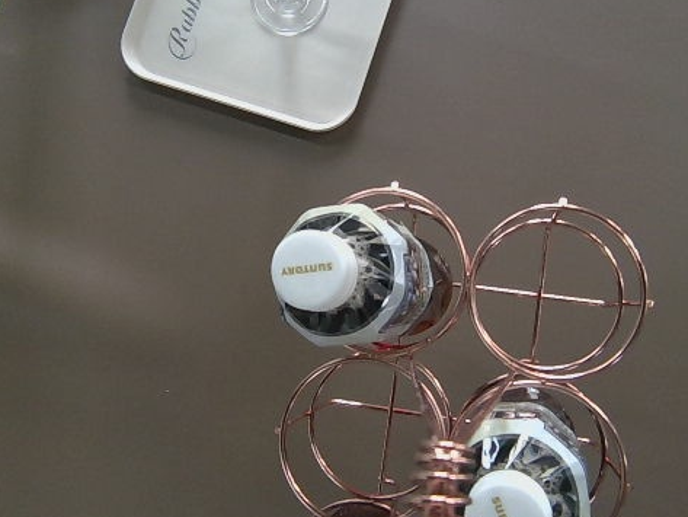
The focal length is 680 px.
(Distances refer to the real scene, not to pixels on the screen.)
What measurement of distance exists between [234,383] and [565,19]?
1.389 ft

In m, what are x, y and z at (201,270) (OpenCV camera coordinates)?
(-0.124, 0.010, 0.594)

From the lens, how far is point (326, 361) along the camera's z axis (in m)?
0.568

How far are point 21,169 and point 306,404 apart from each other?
0.332m

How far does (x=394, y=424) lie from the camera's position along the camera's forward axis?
0.566 meters

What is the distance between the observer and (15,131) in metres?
0.623

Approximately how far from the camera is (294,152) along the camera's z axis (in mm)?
594

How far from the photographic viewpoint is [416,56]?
59.0 cm

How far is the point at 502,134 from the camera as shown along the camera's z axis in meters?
0.576

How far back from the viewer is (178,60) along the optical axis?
0.611 metres

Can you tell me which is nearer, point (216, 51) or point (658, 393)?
point (658, 393)

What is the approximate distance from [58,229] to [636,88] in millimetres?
518

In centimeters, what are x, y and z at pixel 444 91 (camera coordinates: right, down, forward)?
(8.7, -14.6, 58.5)

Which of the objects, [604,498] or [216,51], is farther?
[216,51]

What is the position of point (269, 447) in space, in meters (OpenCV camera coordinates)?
(-0.062, 0.159, 0.574)

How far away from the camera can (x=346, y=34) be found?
0.596m

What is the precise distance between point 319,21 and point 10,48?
0.940 feet

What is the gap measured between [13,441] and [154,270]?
0.191 meters

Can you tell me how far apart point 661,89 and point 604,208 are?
4.47 inches

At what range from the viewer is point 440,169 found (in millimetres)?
579
